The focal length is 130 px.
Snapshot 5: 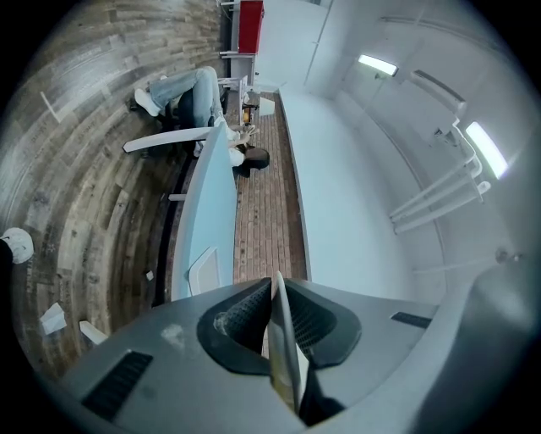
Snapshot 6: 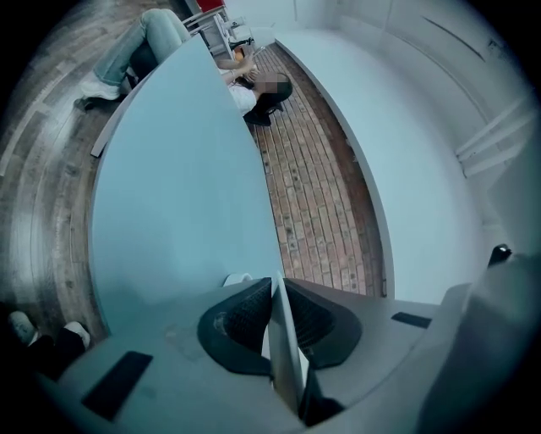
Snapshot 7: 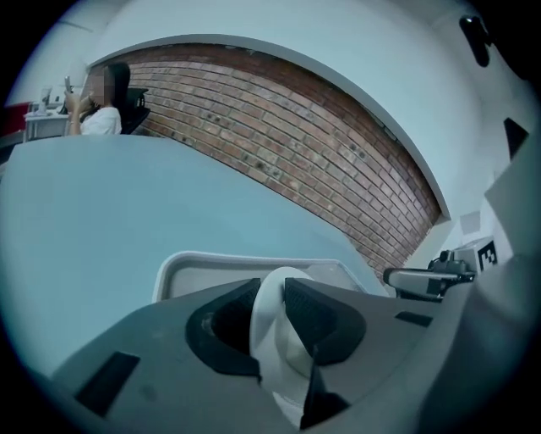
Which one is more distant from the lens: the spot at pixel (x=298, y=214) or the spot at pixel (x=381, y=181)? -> the spot at pixel (x=381, y=181)
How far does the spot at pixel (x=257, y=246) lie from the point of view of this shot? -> 0.211 m
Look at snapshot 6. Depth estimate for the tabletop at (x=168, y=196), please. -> 0.107 m
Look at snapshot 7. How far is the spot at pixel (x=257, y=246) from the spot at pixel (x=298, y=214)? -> 0.363 m
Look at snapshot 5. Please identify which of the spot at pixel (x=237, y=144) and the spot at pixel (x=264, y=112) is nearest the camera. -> the spot at pixel (x=237, y=144)
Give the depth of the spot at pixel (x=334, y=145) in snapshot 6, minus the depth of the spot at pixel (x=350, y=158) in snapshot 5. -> -0.861 m
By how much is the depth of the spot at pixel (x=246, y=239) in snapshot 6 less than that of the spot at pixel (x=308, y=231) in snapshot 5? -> 0.864 m
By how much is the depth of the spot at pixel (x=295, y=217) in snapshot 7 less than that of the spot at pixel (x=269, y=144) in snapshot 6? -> 0.428 m
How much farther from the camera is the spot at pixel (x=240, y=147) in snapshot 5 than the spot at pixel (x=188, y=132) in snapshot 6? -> 0.931 m
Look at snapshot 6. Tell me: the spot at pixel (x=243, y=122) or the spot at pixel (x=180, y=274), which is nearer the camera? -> the spot at pixel (x=180, y=274)
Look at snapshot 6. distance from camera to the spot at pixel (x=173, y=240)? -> 0.103 m
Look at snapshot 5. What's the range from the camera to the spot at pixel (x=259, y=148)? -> 1.170 m
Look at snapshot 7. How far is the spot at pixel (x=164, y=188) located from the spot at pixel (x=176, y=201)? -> 0.049 m
